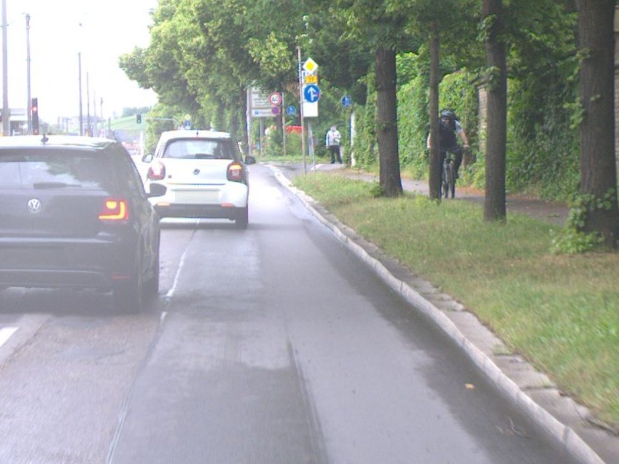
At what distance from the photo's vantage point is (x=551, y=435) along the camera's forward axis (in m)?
12.3

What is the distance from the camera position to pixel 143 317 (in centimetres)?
1931

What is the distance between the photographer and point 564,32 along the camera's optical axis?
1833 inches

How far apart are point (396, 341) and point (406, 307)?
282 cm

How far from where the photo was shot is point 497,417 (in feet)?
41.2

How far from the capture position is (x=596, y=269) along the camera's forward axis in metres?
21.9

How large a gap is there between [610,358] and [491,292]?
233 inches

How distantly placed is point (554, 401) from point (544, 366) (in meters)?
1.60

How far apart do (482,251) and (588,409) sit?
12.9 metres

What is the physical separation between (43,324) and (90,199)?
1.43 m

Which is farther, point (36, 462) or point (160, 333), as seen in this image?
point (160, 333)

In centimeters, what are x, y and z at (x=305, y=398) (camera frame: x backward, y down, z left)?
(-1370, 90, 2)

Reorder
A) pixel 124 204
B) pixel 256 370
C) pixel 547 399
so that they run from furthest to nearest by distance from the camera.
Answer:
pixel 124 204
pixel 256 370
pixel 547 399

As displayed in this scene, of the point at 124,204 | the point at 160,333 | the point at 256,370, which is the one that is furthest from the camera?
the point at 124,204

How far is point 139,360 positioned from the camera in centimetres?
1576

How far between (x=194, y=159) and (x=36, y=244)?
1914 cm

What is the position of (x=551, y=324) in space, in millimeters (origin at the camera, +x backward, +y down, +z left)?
(-16452, 599, -1584)

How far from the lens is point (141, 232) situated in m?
19.3

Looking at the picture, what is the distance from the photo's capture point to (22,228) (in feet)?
63.1

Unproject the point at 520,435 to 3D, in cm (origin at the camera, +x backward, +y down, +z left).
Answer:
(-1219, 98, -102)

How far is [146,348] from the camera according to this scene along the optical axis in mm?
16547

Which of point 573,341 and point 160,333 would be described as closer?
point 573,341

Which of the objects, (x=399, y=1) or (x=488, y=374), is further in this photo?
(x=399, y=1)
